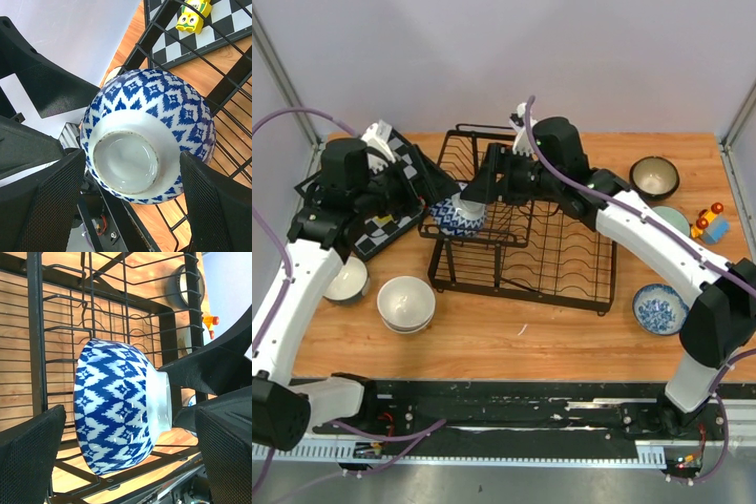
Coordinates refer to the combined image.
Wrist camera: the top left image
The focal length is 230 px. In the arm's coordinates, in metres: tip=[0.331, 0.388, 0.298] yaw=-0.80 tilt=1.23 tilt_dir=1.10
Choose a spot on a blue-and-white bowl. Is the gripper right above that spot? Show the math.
Blue-and-white bowl: pixel (152, 105)
Where the gripper would land: (132, 154)
Error right in the image ≈ 0.014 m
Error up in the image ≈ 0.032 m
Image right, in the arm's axes = (cos(yaw), sin(yaw)) = (cos(-0.80), sin(-0.80)) = (0.697, -0.717)
Image up, in the arm's axes = (-sin(yaw), cos(yaw)) = (0.717, 0.697)
Move = error right * image right + error up * image up = 0.014 * (0.697, -0.717) + 0.032 * (0.717, 0.697) = (0.033, 0.012) m
Goal = tip + move = (0.331, 0.388) + (0.033, 0.012) = (0.364, 0.400) m
Length of the move = sqrt(0.033^2 + 0.012^2) = 0.035 m
Lined up (within 0.02 m)? 0.035 >= 0.02, so no
